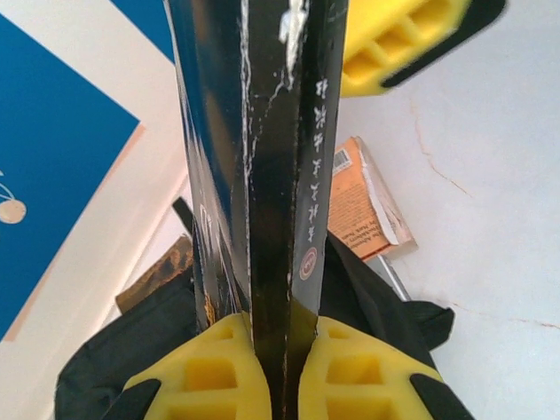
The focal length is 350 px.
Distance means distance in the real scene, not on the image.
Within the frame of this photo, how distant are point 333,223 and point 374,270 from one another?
0.08m

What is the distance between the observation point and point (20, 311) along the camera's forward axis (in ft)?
1.79

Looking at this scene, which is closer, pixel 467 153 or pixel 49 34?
pixel 467 153

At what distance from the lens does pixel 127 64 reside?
1.909 ft

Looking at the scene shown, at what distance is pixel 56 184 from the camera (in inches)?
21.42

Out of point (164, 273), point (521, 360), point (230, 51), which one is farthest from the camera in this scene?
point (164, 273)

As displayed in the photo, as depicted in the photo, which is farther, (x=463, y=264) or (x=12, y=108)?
(x=12, y=108)

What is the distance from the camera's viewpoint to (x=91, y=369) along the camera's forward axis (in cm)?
41.9

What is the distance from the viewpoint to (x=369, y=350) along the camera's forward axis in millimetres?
73

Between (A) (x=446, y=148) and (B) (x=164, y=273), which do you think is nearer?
(A) (x=446, y=148)

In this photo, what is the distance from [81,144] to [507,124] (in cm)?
60.6

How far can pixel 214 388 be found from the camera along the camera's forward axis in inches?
2.82

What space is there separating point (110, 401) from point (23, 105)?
41.7cm

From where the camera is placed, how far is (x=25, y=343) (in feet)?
1.84

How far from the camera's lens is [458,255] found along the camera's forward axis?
37.0cm

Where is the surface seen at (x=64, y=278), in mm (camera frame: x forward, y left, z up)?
(584, 363, -115)

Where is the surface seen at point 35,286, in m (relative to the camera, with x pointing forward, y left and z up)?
(0.554, 0.392, -0.122)

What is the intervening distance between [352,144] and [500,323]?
0.27 meters

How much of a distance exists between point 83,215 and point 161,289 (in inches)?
10.51

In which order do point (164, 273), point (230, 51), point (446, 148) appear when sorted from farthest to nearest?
1. point (164, 273)
2. point (446, 148)
3. point (230, 51)

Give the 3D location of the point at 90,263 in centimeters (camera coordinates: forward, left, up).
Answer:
(61.0, 33.4, -9.4)

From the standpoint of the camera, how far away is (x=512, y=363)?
0.31 metres

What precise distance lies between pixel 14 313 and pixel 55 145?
0.27 m
